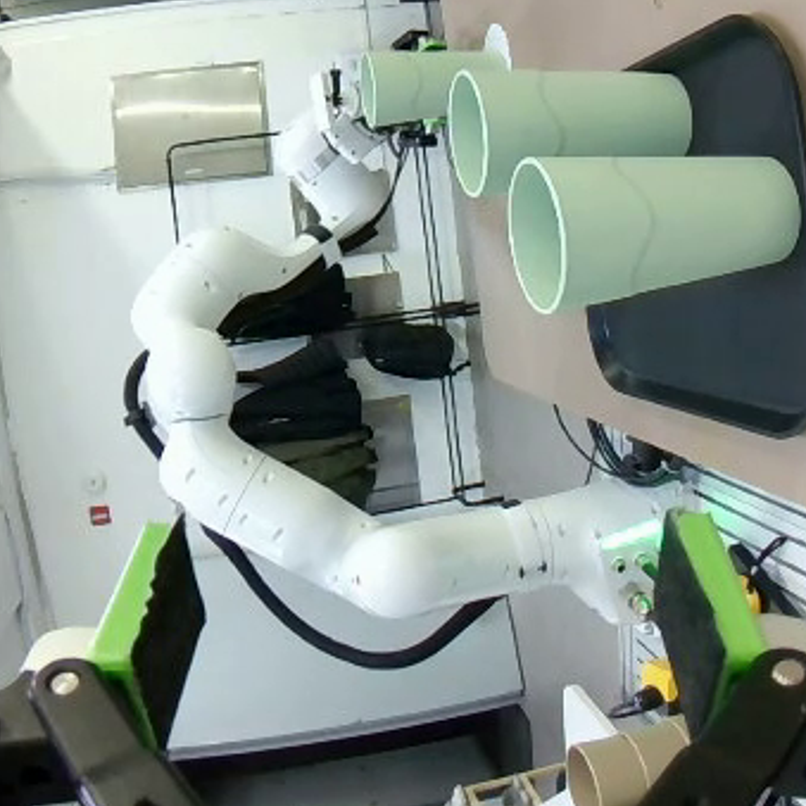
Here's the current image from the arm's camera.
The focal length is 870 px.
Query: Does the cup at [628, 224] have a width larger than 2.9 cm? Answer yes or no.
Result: Yes.
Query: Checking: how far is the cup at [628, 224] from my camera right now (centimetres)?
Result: 43.8 cm.
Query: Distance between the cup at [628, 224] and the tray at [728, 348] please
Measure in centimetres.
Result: 19.0 cm.
